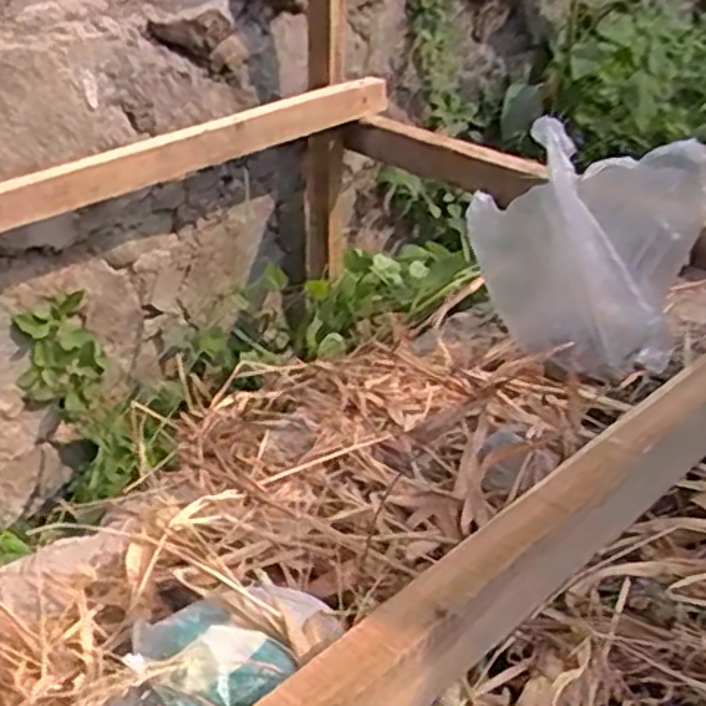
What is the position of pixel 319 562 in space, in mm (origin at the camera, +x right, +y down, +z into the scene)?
(-27, 169, 682)

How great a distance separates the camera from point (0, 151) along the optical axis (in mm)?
1239

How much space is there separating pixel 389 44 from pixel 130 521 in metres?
1.362

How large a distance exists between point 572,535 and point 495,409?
29.2cm

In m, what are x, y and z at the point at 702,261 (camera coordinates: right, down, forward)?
(0.508, -0.133, 1.254)

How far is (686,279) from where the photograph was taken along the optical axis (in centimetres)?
124.4

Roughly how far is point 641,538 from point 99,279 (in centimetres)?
105.7

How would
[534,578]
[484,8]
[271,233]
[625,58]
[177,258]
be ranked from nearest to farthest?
[534,578] → [177,258] → [271,233] → [484,8] → [625,58]

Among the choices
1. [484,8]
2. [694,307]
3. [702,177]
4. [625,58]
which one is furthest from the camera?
[625,58]

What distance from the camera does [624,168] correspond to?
106.7cm

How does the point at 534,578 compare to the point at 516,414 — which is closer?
the point at 534,578

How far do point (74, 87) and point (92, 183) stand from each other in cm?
18.8

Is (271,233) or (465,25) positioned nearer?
(271,233)

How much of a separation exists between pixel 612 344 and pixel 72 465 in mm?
1006

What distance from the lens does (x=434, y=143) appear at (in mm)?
1542

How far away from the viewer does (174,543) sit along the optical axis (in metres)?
0.702

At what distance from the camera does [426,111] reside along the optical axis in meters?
1.974

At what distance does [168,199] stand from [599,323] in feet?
2.731

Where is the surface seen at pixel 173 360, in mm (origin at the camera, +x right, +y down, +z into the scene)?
(-341, 14, 1601)

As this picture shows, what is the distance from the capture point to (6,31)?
1.270 m

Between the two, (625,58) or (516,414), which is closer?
(516,414)

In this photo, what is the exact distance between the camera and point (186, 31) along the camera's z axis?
1432mm

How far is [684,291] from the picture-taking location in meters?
1.232
